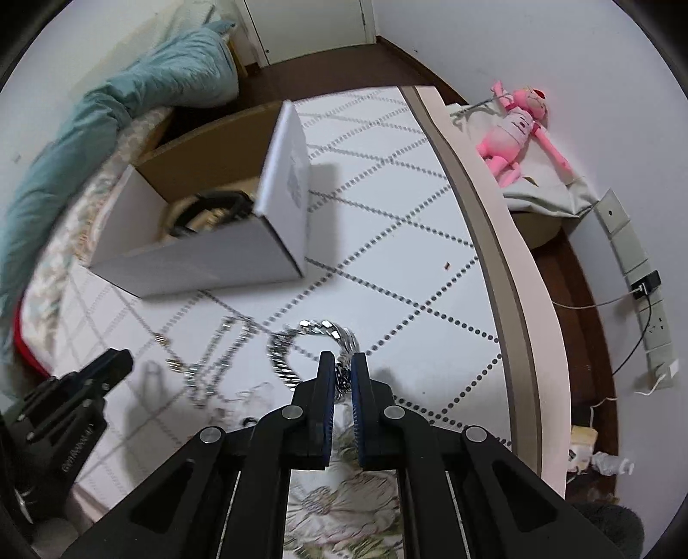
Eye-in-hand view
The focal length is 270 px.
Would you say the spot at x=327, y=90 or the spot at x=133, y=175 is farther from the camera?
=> The spot at x=327, y=90.
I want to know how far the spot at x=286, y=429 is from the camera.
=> About 6.9 centimetres.
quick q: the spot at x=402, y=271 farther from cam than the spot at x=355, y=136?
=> No.
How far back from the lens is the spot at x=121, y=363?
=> About 13.7 centimetres.
